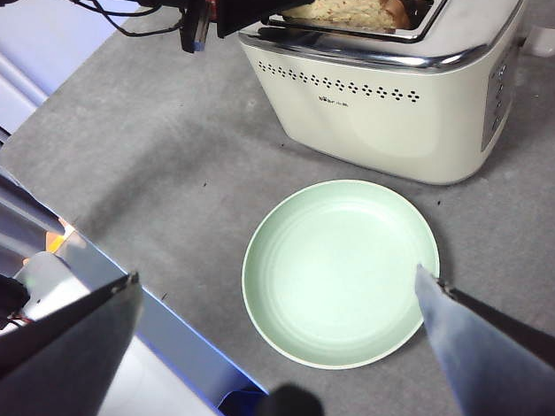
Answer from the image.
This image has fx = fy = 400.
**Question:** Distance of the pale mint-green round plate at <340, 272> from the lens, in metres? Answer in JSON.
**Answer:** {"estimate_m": 0.416}

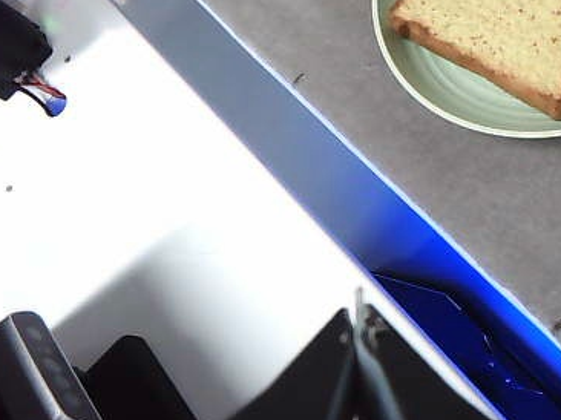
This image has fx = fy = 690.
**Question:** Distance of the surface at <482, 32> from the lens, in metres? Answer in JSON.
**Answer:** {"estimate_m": 0.359}

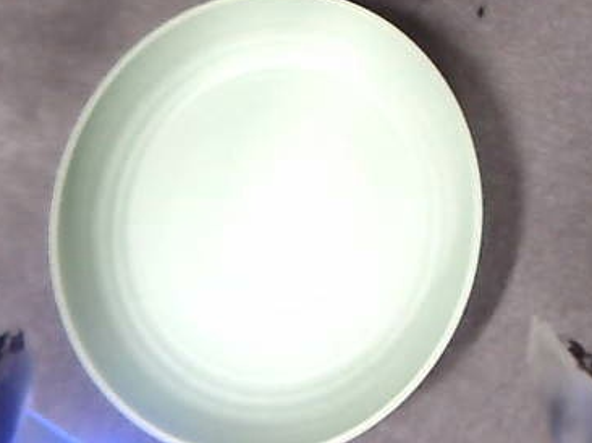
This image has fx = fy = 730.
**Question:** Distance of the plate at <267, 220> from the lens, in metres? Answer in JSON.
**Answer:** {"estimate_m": 0.327}

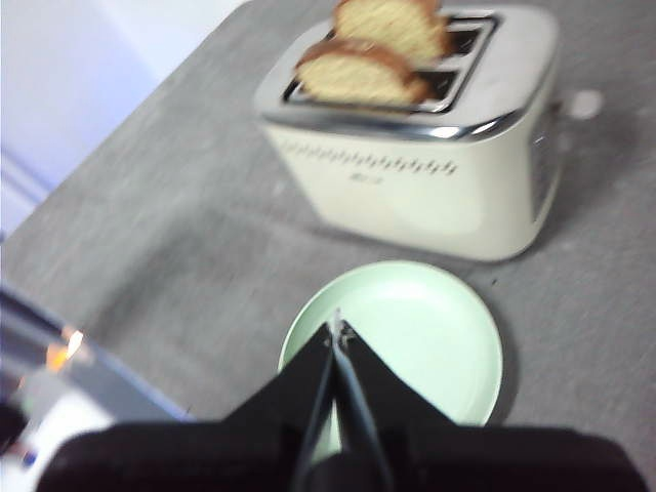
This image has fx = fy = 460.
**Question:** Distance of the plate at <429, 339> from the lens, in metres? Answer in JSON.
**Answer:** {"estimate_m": 0.424}

